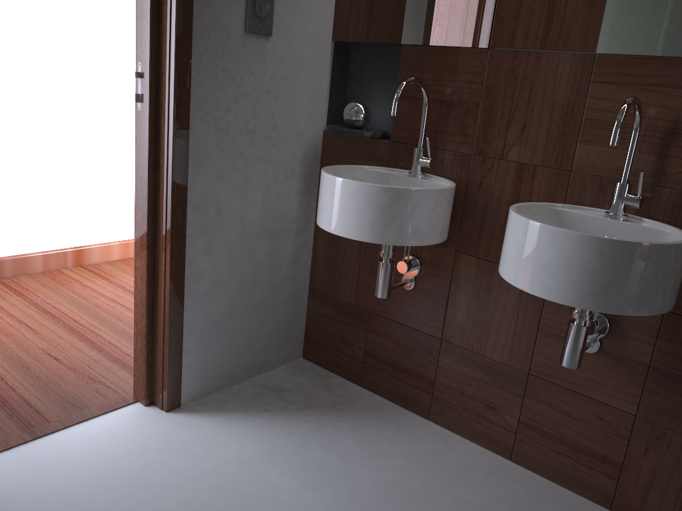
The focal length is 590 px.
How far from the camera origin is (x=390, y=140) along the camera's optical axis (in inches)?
82.1

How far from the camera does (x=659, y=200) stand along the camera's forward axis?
153 cm

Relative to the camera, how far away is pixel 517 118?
1.74 meters

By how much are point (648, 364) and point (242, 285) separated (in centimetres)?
131

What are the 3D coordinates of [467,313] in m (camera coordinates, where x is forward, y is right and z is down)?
(1.95, 0.42, 0.19)

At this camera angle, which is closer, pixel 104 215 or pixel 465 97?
pixel 465 97

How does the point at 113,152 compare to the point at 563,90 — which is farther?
the point at 113,152

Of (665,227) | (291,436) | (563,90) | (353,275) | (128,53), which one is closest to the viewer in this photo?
(665,227)

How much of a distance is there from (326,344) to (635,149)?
1359mm

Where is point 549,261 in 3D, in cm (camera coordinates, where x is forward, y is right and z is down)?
(132, 47, 1)

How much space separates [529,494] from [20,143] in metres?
2.75

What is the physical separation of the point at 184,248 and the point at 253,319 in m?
0.46

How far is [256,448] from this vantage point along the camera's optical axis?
1.86 meters

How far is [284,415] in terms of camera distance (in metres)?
2.06

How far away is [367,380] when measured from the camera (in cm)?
228

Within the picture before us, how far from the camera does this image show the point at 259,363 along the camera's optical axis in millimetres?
2297

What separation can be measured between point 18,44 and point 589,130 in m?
2.59

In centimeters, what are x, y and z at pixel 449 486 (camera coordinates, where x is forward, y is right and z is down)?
(177, 32, 69)

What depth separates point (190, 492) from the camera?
1635 mm

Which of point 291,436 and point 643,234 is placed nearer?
point 643,234

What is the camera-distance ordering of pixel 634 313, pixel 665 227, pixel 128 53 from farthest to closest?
1. pixel 128 53
2. pixel 665 227
3. pixel 634 313

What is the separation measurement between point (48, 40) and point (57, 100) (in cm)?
29

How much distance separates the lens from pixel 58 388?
206 cm
